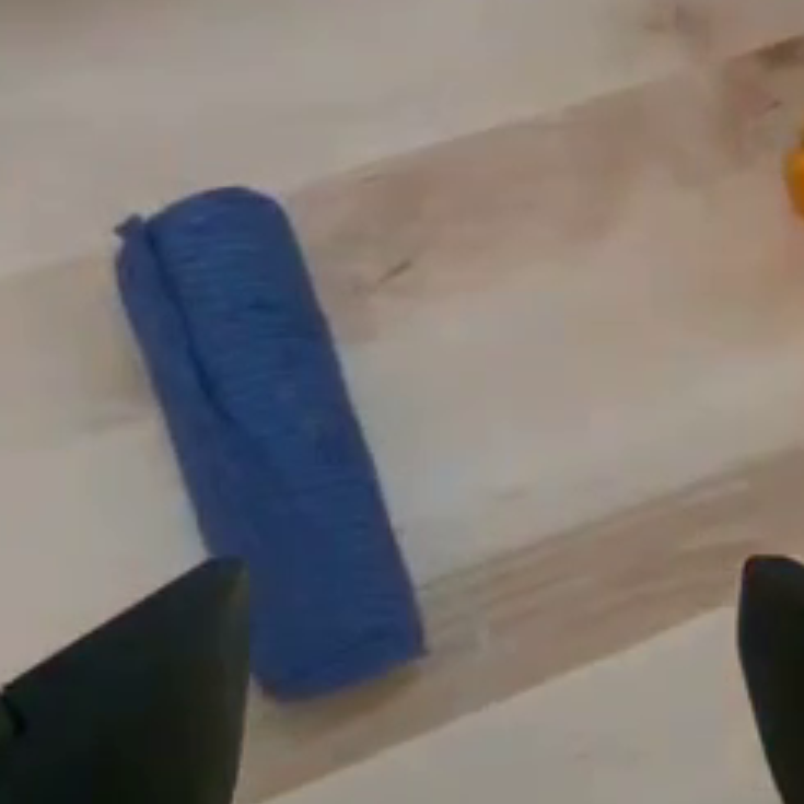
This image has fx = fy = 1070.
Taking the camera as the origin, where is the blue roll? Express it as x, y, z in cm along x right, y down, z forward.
[-4.1, -2.5, 22.4]
